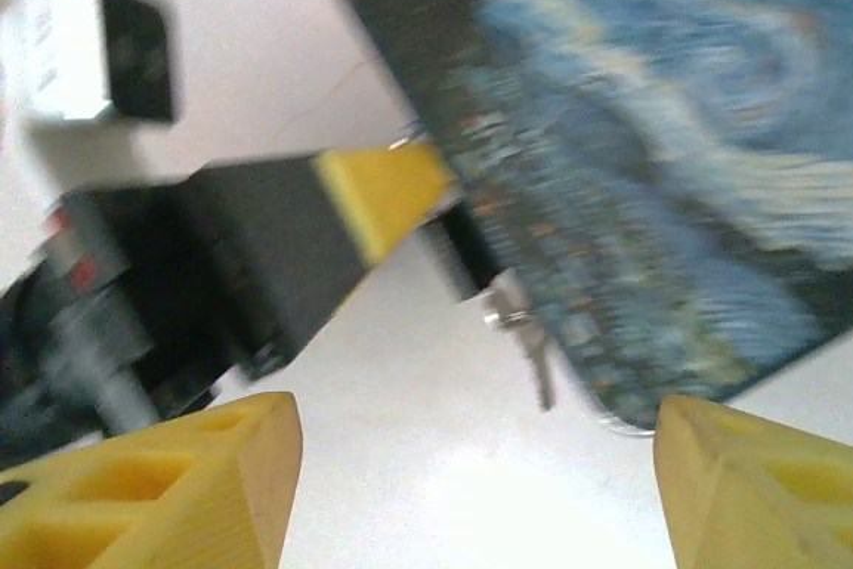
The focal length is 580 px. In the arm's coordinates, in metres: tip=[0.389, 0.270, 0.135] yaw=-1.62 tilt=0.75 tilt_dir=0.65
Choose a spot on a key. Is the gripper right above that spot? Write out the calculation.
Key: at (537, 367)
Where the gripper would land: (580, 377)
Error right in the picture ≈ -0.045 m
Error up in the picture ≈ -0.013 m
Picture right, in the arm's axes = (cos(yaw), sin(yaw)) = (cos(-1.62), sin(-1.62)) = (-0.049, -0.999)
Picture up, in the arm's axes = (-sin(yaw), cos(yaw)) = (0.999, -0.049)
Move = error right × picture right + error up × picture up = -0.045 × (-0.049, -0.999) + (-0.013) × (0.999, -0.049) = (-0.011, 0.046) m
New position = tip + move = (0.389, 0.270) + (-0.011, 0.046) = (0.378, 0.316) m
Distance to move = √((-0.011)² + 0.046²) = 0.047 m
Lined up (within 0.02 m)? 0.047 ≥ 0.02, so no
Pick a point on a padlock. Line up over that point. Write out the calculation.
Padlock: at (461, 250)
Where the gripper would land: (580, 377)
Error right in the picture ≈ -0.046 m
Error up in the picture ≈ 0.030 m
Picture right, in the arm's axes = (cos(yaw), sin(yaw)) = (cos(-1.62), sin(-1.62)) = (-0.049, -0.999)
Picture up, in the arm's axes = (-sin(yaw), cos(yaw)) = (0.999, -0.049)
Move = error right × picture right + error up × picture up = -0.046 × (-0.049, -0.999) + 0.030 × (0.999, -0.049) = (0.032, 0.044) m
New position = tip + move = (0.389, 0.270) + (0.032, 0.044) = (0.421, 0.314) m
Distance to move = √(0.032² + 0.044²) = 0.054 m
Lined up before the move (within 0.02 m)? 0.054 ≥ 0.02, so no
